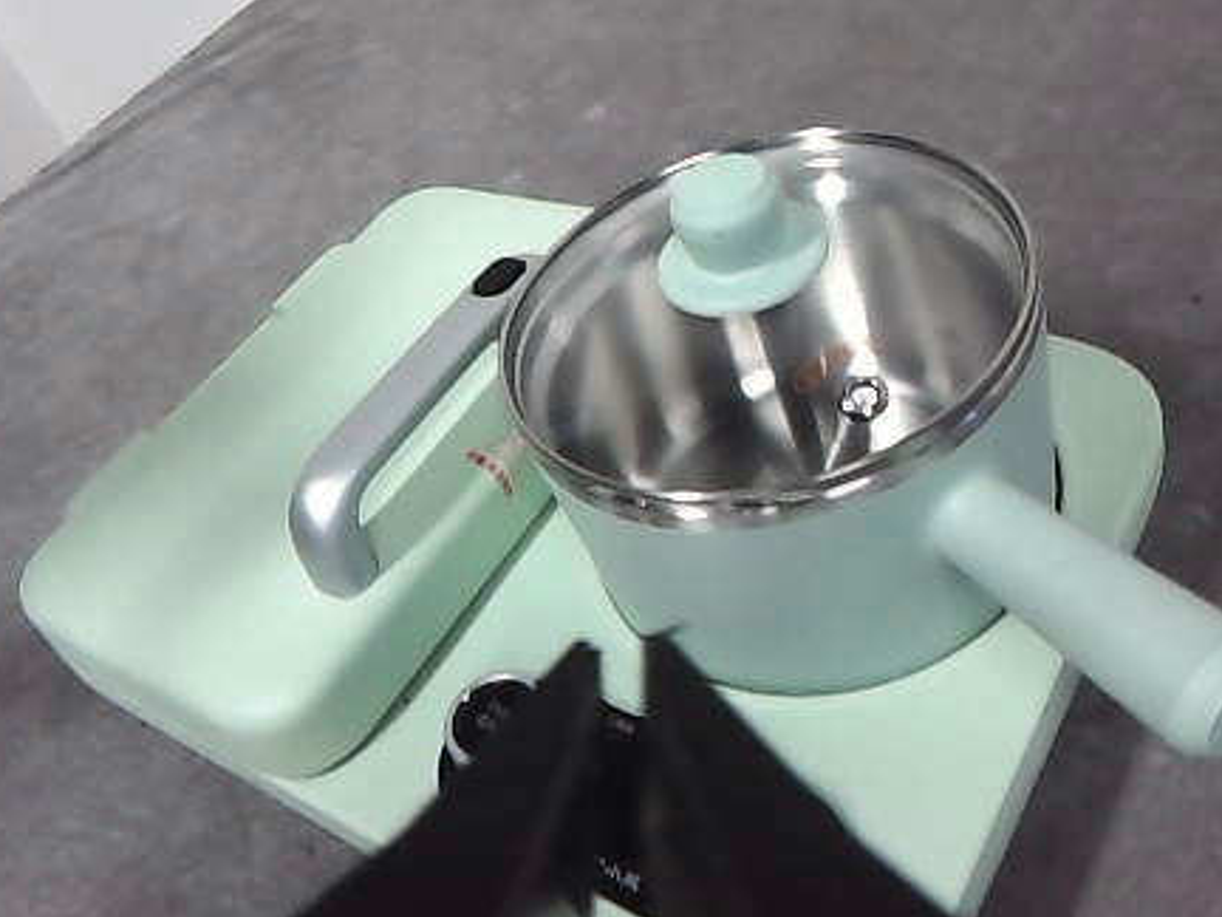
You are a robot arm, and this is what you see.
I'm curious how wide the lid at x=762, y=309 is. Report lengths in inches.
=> It measures about 3.8 inches.
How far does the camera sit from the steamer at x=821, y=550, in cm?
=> It's about 32.7 centimeters away.
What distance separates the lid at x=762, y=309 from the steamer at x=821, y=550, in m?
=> roughly 0.070 meters
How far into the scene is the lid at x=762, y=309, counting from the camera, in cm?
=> It's about 35.3 centimeters away.
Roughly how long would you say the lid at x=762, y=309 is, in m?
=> around 0.150 meters
